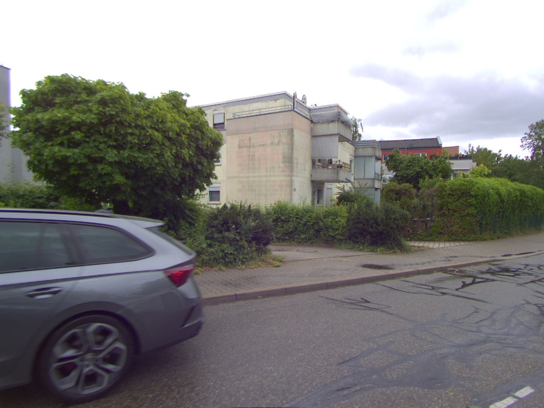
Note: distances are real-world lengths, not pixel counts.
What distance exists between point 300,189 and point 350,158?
11.8m

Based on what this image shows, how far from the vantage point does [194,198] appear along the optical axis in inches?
376

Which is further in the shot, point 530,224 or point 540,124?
point 540,124

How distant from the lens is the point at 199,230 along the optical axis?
3.31m

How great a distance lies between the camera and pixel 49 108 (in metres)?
7.22

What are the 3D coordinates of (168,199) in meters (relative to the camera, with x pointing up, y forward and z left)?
(0.10, 8.18, 2.55)

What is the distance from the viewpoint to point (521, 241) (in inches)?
630

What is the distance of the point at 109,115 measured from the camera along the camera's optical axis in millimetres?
6575

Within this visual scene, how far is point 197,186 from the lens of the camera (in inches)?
335

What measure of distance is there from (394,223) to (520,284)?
14.9 ft

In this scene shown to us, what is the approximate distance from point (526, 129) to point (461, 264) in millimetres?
41187

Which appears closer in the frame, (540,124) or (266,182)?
(266,182)

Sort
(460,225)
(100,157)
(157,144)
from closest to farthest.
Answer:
(100,157) < (157,144) < (460,225)

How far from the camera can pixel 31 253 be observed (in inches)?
96.6

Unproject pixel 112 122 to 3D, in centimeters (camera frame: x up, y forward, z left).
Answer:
(156, 660, 316)

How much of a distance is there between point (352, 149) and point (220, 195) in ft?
45.0

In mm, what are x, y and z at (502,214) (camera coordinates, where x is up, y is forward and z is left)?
(-583, 19724, -13447)

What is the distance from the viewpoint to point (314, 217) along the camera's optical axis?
45.3 ft

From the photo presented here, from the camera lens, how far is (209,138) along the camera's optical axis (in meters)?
8.49

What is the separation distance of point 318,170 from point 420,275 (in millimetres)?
13869

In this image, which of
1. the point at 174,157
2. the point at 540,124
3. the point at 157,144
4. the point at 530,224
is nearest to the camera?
the point at 157,144

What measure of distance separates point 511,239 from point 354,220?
959cm

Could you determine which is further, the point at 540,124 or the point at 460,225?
the point at 540,124
